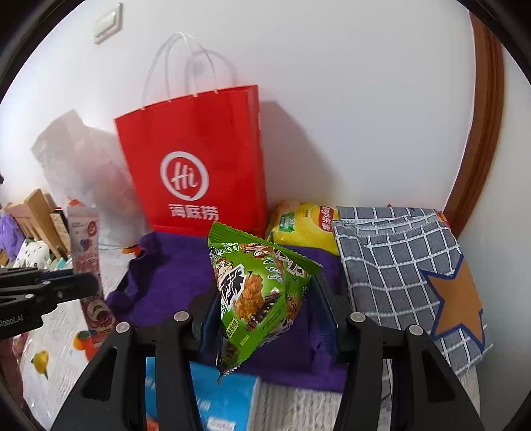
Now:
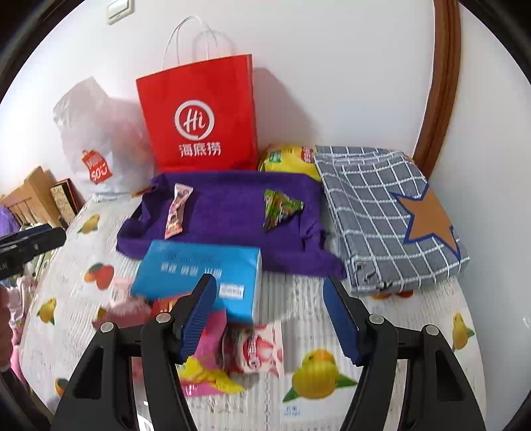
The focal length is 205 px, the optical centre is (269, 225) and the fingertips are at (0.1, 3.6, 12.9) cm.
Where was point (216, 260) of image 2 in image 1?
[205, 389]
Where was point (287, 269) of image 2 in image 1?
[290, 385]
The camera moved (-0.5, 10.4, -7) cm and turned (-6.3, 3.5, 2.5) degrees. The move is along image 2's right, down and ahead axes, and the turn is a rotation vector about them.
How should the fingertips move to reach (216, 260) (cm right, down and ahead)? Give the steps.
Match in image 1: (205, 389)
Lens distortion: too large to triangulate
Depth ≈ 22.6 cm
Right of the camera ≈ -6.0 cm
Down from the camera ≈ 4.0 cm
Offset = (right, down, depth) - fingertips = (-6.0, 4.0, 22.6) - (0.1, 3.6, 12.9) = (-6.1, 0.4, 9.7) cm
Between the fingers? no
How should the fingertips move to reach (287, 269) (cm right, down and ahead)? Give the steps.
Match in image 1: (290, 385)
Lens distortion: too large to triangulate
Depth ≈ 27.5 cm
Right of the camera = (x - centre x) × depth / focal length = (287 - 269) × 27.5 / 205 = 2.4 cm
Down from the camera = (y - centre y) × depth / focal length = (269 - 225) × 27.5 / 205 = 5.9 cm
Offset = (right, down, depth) - fingertips = (2.4, 5.9, 27.5) - (0.1, 3.6, 12.9) = (2.3, 2.3, 14.6) cm
Between the fingers? no
